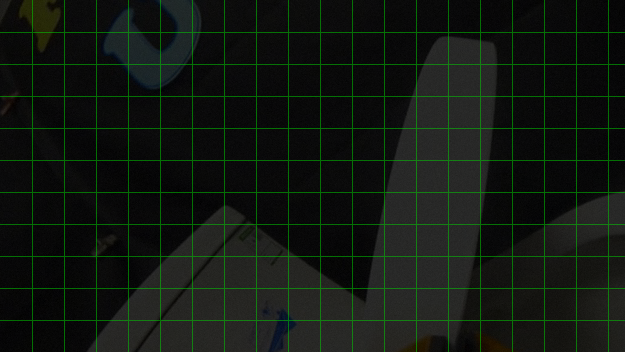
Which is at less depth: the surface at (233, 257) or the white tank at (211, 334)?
The white tank at (211, 334)
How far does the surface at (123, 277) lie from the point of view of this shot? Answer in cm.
112.4 centimeters
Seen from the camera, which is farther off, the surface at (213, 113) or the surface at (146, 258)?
The surface at (146, 258)
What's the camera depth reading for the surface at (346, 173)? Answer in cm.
84.8 centimeters
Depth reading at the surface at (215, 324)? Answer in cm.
39.5 centimeters
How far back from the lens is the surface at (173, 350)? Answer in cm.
34.5 centimeters
